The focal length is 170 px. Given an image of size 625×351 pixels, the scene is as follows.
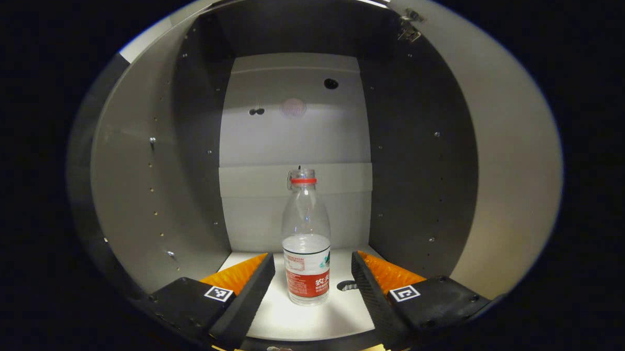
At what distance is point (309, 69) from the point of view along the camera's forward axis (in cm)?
34.3

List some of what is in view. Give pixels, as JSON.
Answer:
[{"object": "clear red-labelled bottle", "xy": [306, 246]}, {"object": "cabinet", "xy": [137, 194]}]

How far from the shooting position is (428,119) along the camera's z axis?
0.561 feet

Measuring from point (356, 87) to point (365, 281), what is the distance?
436 millimetres

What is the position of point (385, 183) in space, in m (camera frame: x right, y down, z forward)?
(0.142, 0.018, 0.300)

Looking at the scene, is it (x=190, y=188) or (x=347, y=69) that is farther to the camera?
(x=347, y=69)

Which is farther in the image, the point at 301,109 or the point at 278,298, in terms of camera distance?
the point at 301,109

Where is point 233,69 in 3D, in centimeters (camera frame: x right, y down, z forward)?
(-21.1, -32.2, 32.4)

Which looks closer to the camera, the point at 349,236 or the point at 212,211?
the point at 212,211

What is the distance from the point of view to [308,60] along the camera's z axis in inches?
13.49

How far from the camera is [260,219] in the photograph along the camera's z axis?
0.34 meters

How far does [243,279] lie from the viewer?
9.0cm

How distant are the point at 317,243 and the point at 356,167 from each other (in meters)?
0.22

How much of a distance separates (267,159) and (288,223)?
7.37 inches

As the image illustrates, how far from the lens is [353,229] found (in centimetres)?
36.3

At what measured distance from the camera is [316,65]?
345 mm

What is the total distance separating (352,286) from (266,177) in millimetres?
286

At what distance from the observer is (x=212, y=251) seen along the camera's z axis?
25.6 cm
